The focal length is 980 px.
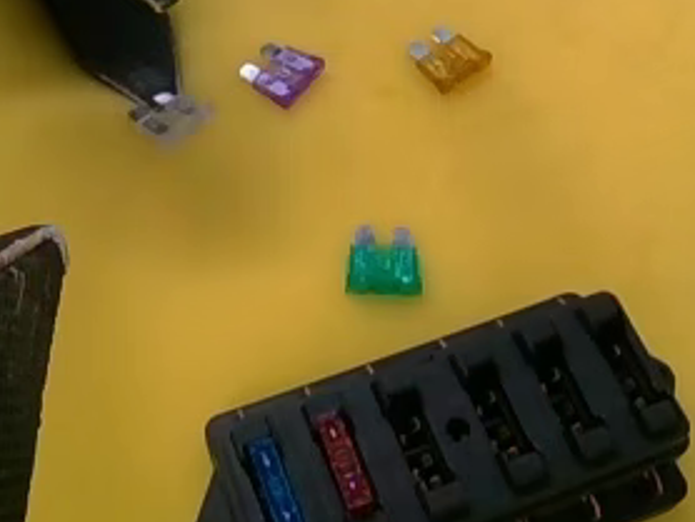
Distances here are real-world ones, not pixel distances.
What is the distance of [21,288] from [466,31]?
0.761 feet

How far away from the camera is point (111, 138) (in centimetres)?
27.2

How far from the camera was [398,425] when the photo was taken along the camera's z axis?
0.222m

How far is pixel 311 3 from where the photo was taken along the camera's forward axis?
0.984ft

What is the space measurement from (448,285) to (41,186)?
113 mm

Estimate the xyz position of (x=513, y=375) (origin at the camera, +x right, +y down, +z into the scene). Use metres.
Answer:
(0.037, 0.025, 0.224)

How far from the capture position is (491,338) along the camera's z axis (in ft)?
0.751

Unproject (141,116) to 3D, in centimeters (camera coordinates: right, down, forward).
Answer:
(-5.8, -4.1, 27.6)

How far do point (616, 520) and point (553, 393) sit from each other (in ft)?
0.098

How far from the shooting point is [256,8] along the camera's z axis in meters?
0.297

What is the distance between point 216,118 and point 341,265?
0.058 meters

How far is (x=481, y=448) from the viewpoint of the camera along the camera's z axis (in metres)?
0.216

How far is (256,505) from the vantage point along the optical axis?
20.8 centimetres

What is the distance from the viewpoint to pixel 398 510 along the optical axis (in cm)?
21.0

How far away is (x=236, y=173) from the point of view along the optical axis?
27.0cm

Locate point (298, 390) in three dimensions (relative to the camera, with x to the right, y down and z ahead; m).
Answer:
(-0.011, 0.029, 0.226)
